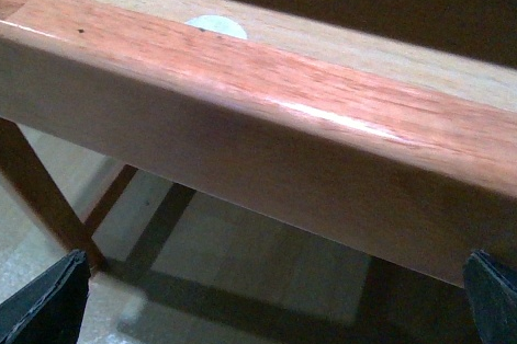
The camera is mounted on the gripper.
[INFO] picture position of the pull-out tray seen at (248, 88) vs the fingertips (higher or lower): higher
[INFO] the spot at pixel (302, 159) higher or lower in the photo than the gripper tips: higher
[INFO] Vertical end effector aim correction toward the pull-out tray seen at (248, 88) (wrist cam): up
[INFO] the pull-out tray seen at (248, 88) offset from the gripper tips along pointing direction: 1.5 cm
